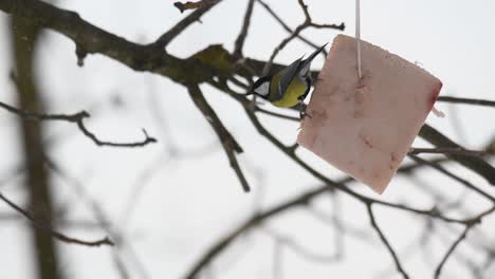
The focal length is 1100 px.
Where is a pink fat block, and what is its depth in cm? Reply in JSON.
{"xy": [367, 111], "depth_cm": 170.5}
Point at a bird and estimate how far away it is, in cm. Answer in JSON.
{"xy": [288, 85], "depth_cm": 153.0}
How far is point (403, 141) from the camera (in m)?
1.70
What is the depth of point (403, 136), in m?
1.70
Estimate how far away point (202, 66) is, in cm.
189.8
